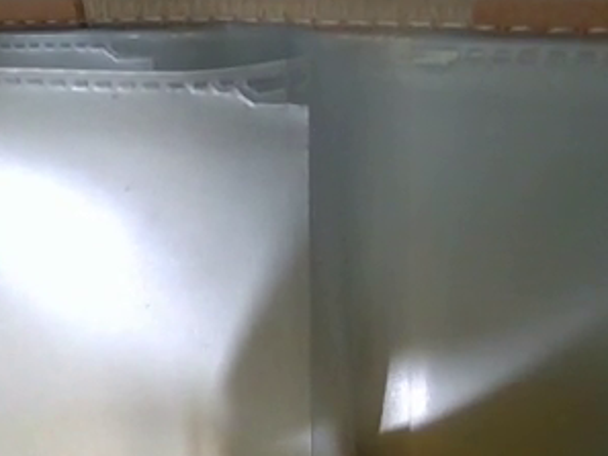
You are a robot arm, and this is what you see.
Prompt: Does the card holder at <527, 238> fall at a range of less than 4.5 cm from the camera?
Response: nope

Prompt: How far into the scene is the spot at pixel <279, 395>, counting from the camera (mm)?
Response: 93 mm

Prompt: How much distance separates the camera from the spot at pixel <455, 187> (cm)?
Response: 7.8 cm

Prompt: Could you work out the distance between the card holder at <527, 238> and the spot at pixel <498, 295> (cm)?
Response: 0.7 cm

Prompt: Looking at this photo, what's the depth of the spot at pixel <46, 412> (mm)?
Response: 112 mm

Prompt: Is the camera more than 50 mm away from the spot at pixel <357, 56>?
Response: yep

